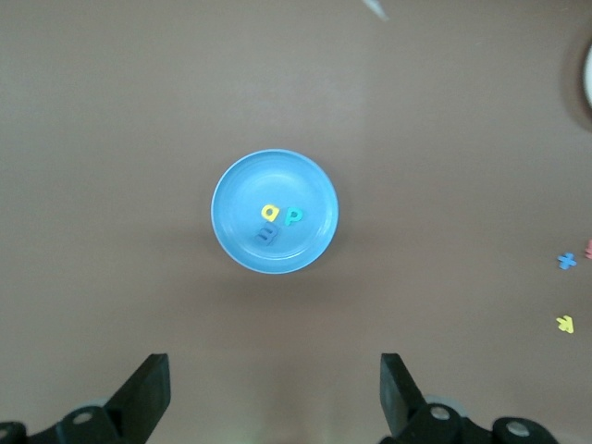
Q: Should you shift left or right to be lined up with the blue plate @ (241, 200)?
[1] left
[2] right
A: 1
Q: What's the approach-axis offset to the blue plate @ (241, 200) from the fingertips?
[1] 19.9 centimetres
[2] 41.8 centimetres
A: 2
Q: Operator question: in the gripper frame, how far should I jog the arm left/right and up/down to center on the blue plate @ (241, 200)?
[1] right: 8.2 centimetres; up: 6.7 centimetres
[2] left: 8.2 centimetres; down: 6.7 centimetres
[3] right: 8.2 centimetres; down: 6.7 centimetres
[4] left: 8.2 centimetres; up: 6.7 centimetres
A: 4
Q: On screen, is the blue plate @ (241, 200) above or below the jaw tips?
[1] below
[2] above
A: 2
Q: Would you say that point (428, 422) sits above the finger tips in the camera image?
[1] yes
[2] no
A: 2
